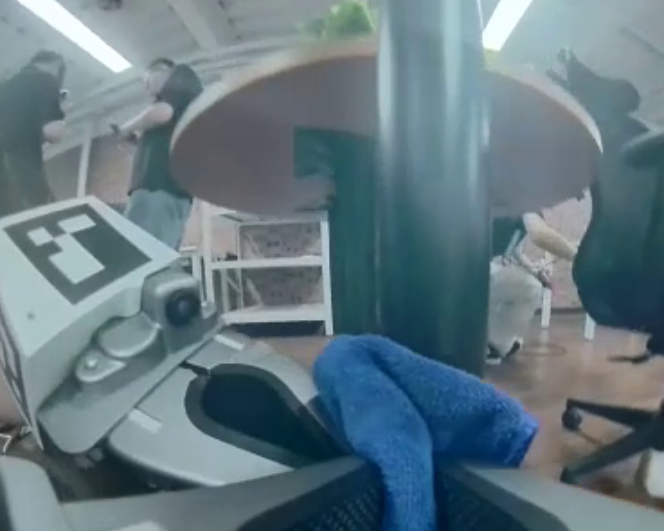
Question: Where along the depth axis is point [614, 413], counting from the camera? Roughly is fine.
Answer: ~17 inches

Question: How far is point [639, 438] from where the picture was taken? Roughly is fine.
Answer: ~11 inches

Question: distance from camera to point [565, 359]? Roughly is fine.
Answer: ~46 inches

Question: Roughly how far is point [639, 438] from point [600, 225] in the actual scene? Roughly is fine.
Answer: ~21 inches

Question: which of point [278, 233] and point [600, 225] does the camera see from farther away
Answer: Point [278, 233]

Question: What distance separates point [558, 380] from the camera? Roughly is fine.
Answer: ~37 inches

